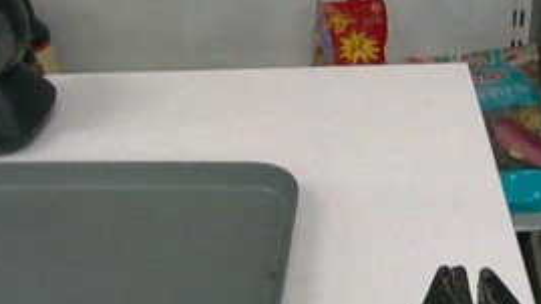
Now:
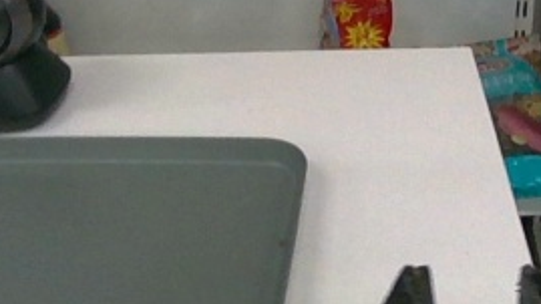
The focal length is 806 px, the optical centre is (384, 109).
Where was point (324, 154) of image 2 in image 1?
[317, 178]
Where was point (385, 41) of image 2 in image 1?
[379, 52]
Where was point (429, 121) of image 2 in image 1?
[425, 142]
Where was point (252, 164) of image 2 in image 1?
[242, 188]
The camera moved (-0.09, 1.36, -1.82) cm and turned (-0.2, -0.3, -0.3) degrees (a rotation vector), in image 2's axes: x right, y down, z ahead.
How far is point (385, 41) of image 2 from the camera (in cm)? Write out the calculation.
Same point in image 1: (379, 52)
Lens distortion: small
With the camera's turn undone = (379, 52) rotated by (0.2, 0.3, 0.3) degrees = (384, 49)
Parallax in y = 49 - 41 = 8 px, too small to triangulate
Depth by eye ≈ 118.2 cm
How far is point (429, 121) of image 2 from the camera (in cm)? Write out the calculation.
Same point in image 1: (425, 142)
Lens distortion: small
With the camera's turn undone = (425, 142) rotated by (0.2, 0.3, 0.3) degrees = (429, 139)
Parallax in y = 139 - 121 = 18 px
Pixels from centre = 139 - 109 = 30 px
Depth = (focal length · move down - pixels from centre · move ahead) / parallax = (806 · 1.36 - 30 · (-1.82)) / 18 = (1096.16 - (-54.6)) / 18 = 1150.76 / 18 = 63.9 cm
